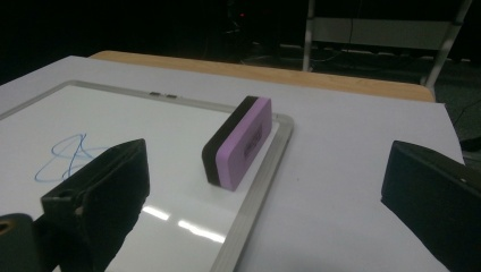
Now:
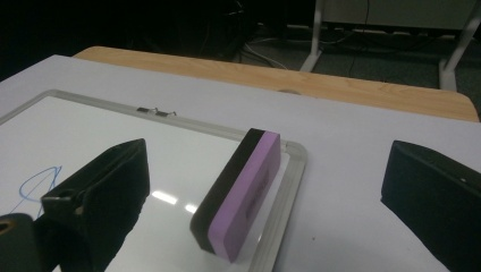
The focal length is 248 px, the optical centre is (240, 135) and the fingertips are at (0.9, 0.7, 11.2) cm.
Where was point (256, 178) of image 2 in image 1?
[252, 125]
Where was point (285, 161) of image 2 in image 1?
[275, 127]
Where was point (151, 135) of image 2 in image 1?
[162, 111]
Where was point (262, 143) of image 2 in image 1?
[257, 104]
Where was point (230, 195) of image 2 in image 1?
[232, 134]
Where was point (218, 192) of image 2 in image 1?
[222, 132]
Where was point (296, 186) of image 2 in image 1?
[284, 143]
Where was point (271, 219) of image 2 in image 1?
[263, 166]
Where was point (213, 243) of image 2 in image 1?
[219, 166]
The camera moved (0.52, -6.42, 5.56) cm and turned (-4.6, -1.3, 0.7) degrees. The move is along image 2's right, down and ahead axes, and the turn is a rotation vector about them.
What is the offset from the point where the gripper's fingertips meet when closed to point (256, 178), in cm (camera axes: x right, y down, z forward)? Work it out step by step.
Match in image 1: (252, 125)
Lens distortion: small
With the camera's turn undone = (252, 125) rotated by (4.6, 1.3, -0.7) degrees = (258, 105)
Shift in y = 105 − 178 = -73 px
Pixels from centre = 105 − 135 = -30 px
Depth = (focal length × move down − pixels from centre × move ahead) / shift = (248 × (-6.42) − (-30) × 5.56) / (-73) = (-1592.16 − (-166.8)) / (-73) = -1425.36 / (-73) = 19.5 cm
Right of the camera = (x − centre x) × depth / focal length = (256 − 240) × 19.5 / 248 = 1.3 cm
Down from the camera = (y − centre y) × depth / focal length = (178 − 135) × 19.5 / 248 = 3.4 cm
From the fingertips = (right, down, depth) − fingertips = (1.3, 3.4, 19.5) − (0.9, 0.7, 11.2) = (0.4, 2.7, 8.3) cm
If I closed now, would that point be between the fingertips? no
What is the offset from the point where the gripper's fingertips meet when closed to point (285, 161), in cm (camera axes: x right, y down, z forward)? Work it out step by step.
Match in image 1: (275, 127)
Lens distortion: small
With the camera's turn undone = (275, 127) rotated by (4.6, 1.3, -0.7) degrees = (281, 106)
Shift in y = 106 − 161 = -55 px
Pixels from centre = 106 − 135 = -29 px
Depth = (focal length × move down − pixels from centre × move ahead) / shift = (248 × (-6.42) − (-29) × 5.56) / (-55) = (-1592.16 − (-161.24)) / (-55) = -1430.92 / (-55) = 26.0 cm
Right of the camera = (x − centre x) × depth / focal length = (285 − 240) × 26.0 / 248 = 4.7 cm
Down from the camera = (y − centre y) × depth / focal length = (161 − 135) × 26.0 / 248 = 2.7 cm
From the fingertips = (right, down, depth) − fingertips = (4.7, 2.7, 26.0) − (0.9, 0.7, 11.2) = (3.8, 2.0, 14.8) cm
If I closed now, would that point be between the fingertips? no
